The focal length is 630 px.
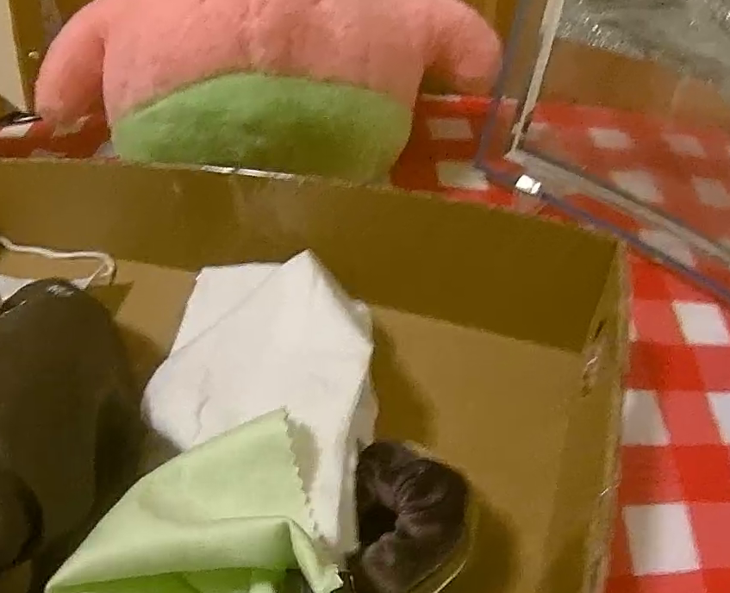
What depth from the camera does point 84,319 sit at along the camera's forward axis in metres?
0.201

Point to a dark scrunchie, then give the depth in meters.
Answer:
(411, 509), 0.172 meters

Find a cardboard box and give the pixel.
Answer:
(601, 389)

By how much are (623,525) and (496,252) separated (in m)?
0.112

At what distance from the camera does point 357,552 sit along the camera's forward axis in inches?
6.46

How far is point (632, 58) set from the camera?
11.13 inches

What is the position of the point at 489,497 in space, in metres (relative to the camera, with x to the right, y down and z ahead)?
(0.045, 0.069, 0.216)

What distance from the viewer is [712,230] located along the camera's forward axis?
0.935ft

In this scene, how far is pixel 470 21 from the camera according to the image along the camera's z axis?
31.9 cm

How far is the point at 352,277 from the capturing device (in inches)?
10.81

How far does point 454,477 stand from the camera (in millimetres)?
178

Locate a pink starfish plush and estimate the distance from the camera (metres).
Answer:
(265, 53), 0.266 metres

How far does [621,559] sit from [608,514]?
72 mm

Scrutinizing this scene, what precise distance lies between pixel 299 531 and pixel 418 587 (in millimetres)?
53

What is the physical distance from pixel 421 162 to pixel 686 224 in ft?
0.501

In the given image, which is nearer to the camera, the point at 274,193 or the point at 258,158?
the point at 274,193

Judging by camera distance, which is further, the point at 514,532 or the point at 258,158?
the point at 258,158

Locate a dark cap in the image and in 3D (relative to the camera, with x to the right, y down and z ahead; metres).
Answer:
[6, 432], at (-0.090, 0.031, 0.142)

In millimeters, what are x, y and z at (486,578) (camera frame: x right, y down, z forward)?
(41, 90, 193)

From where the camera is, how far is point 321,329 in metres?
0.211

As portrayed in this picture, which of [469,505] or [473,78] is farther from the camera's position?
[473,78]

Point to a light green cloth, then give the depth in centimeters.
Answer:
(196, 518), 14.8 centimeters
